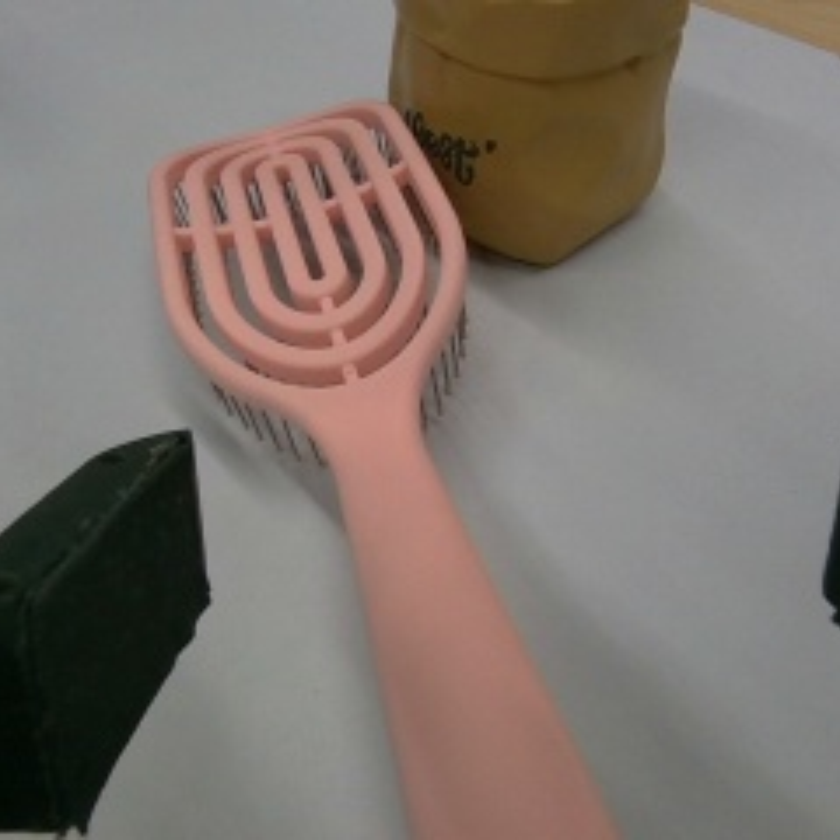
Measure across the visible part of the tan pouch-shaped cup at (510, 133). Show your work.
Physical span ≈ 6.8 cm
Edge pixels: (418, 133), (663, 133)
Span in pixels = 663 - 418 = 245 px
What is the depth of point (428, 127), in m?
0.208
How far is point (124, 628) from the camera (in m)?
0.076
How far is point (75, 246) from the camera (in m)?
0.246
